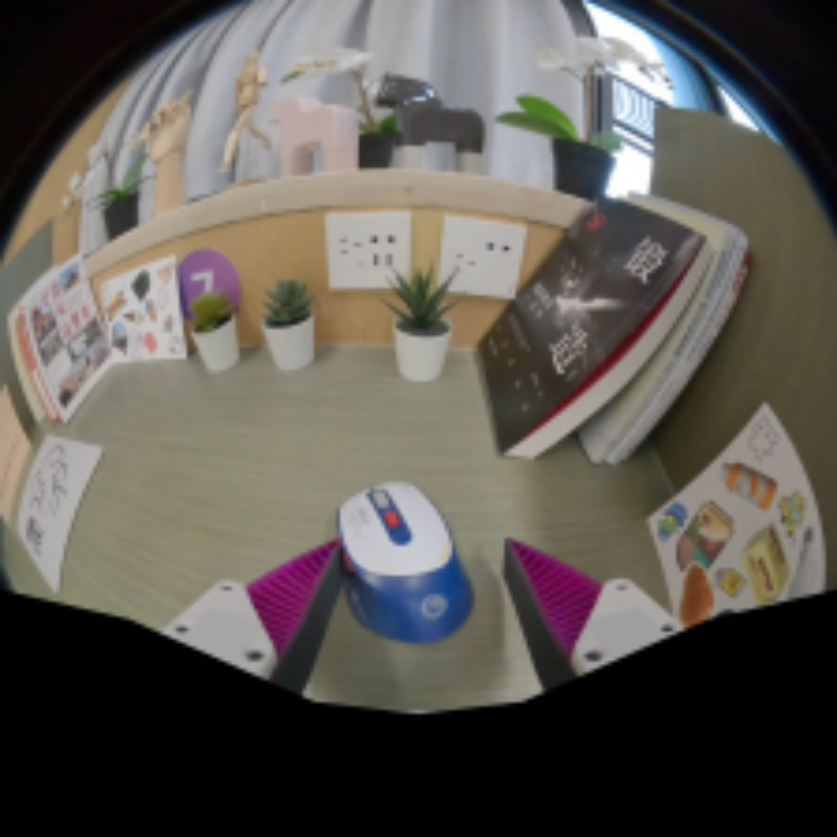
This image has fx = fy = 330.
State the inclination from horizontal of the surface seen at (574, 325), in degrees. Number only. 63
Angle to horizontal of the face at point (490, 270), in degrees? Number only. 87
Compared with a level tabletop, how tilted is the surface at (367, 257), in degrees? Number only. 87
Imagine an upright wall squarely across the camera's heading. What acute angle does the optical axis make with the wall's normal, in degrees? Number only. 43
